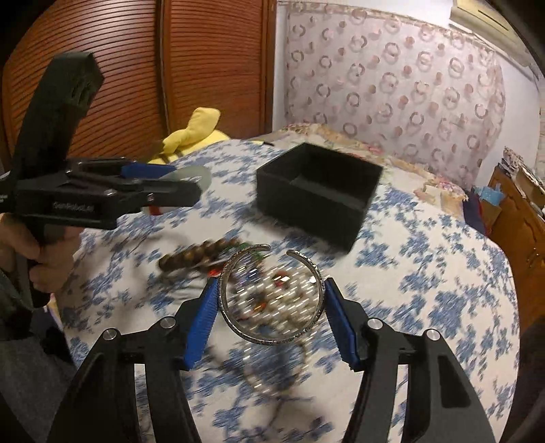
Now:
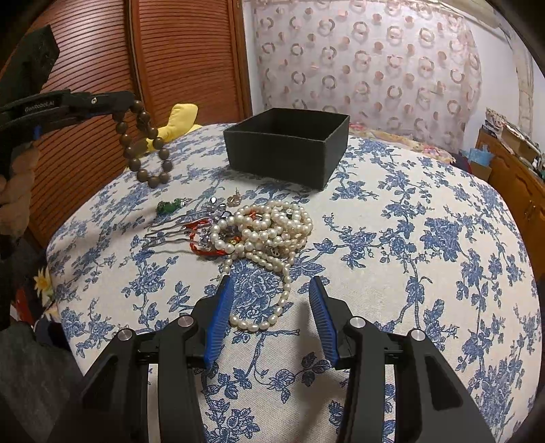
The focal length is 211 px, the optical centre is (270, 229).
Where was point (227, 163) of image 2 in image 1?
[251, 198]
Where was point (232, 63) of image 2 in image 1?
[259, 68]
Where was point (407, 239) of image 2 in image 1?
[417, 316]
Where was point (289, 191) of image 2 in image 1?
[315, 249]
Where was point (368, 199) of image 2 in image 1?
[388, 268]
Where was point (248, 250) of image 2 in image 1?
[274, 319]
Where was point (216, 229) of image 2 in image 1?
[243, 295]
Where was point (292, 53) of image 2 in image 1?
[320, 65]
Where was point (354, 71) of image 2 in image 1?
[379, 91]
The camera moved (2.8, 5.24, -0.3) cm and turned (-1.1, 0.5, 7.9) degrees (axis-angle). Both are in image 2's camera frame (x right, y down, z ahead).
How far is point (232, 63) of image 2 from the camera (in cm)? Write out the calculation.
Same point in image 1: (259, 68)
Lens distortion: too large to triangulate
Depth by eye ≈ 102.9 cm
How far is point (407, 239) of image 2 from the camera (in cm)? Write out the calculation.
Same point in image 1: (417, 316)
Lens distortion: too large to triangulate
Depth by eye ≈ 16.1 cm
